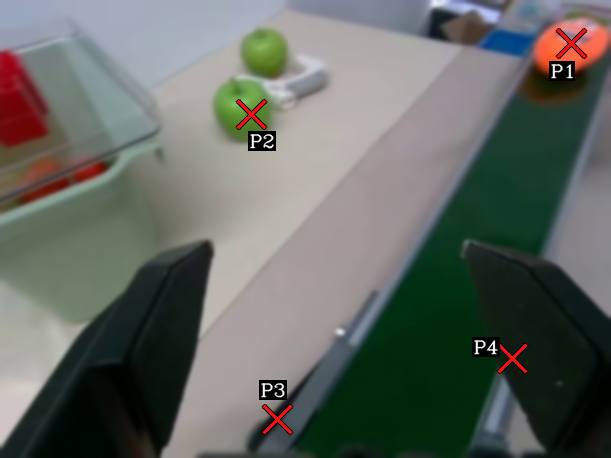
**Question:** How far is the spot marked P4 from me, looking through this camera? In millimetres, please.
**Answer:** roughly 82 millimetres

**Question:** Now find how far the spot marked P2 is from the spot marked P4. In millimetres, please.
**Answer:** roughly 440 millimetres

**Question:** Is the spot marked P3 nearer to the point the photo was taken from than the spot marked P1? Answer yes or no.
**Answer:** yes

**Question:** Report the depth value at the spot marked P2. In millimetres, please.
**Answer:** roughly 471 millimetres

